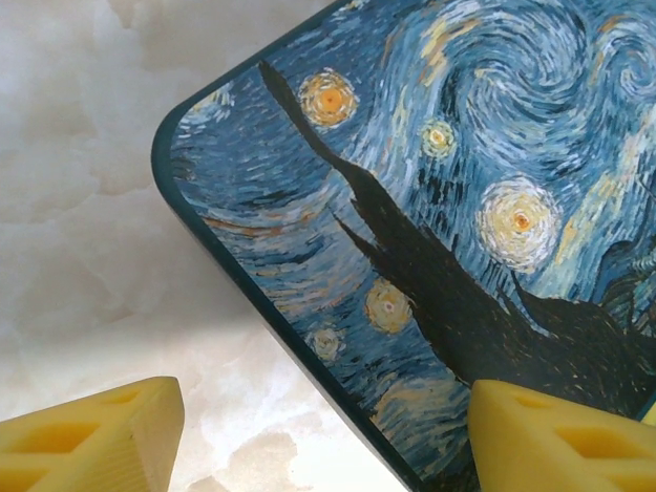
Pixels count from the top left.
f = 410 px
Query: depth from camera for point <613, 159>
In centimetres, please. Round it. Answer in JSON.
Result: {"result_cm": 11}
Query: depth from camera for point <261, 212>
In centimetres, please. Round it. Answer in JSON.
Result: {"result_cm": 8}
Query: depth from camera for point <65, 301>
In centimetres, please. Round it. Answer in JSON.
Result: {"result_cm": 14}
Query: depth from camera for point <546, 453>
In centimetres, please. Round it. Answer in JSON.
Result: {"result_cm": 6}
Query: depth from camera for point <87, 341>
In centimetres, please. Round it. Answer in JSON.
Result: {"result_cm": 14}
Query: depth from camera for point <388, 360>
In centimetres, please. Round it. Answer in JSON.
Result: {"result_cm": 9}
